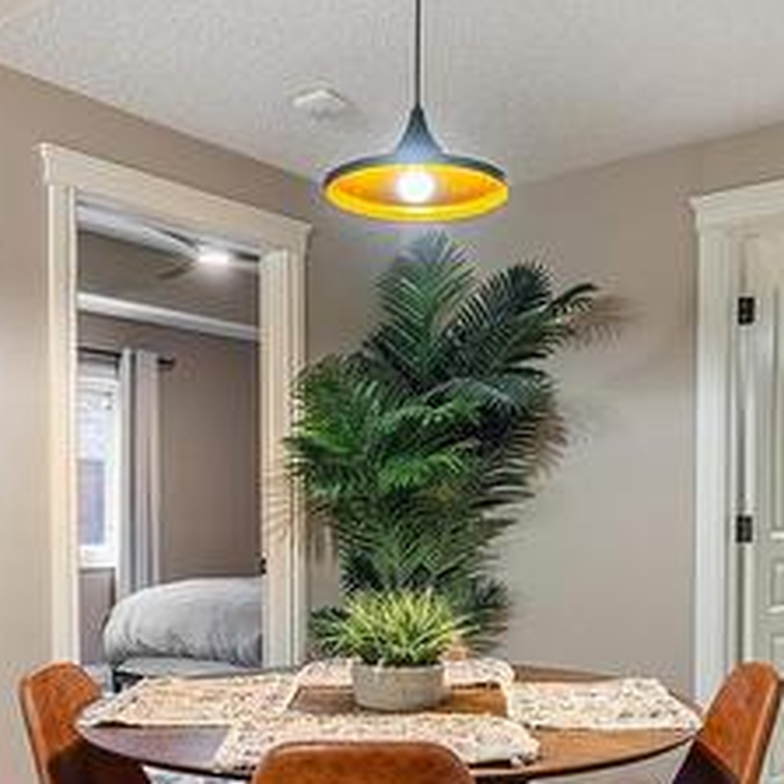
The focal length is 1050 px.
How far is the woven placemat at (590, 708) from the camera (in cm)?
212.3
